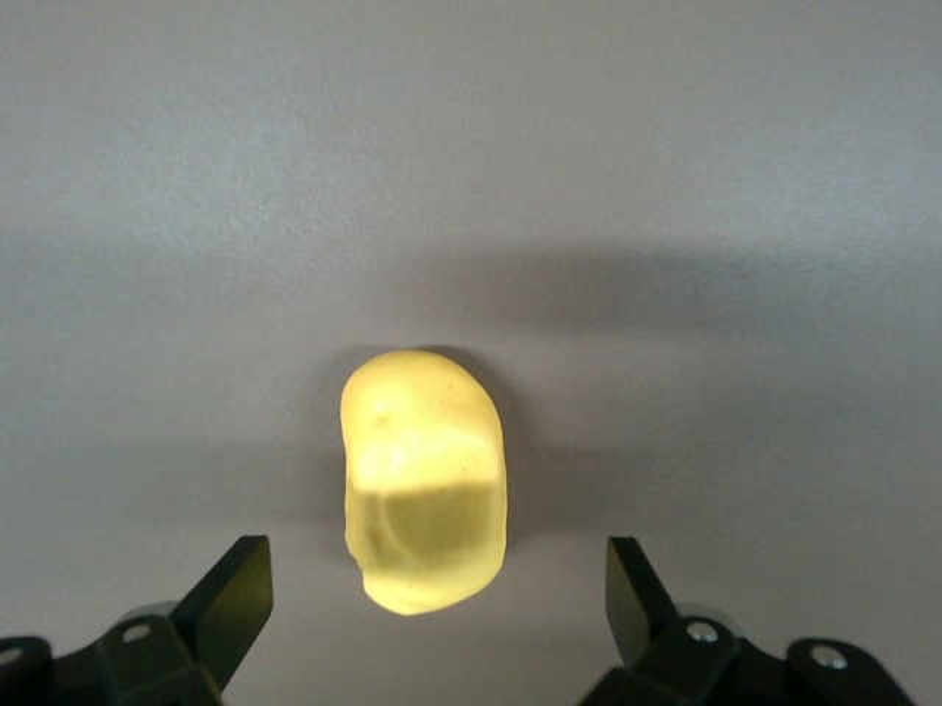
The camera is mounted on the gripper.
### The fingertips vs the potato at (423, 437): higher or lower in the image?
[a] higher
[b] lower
b

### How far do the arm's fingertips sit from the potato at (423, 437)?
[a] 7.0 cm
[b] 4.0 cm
b

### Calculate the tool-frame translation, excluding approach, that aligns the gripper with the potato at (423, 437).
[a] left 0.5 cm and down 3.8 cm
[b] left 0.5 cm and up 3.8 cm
b

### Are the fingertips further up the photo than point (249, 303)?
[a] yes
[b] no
b

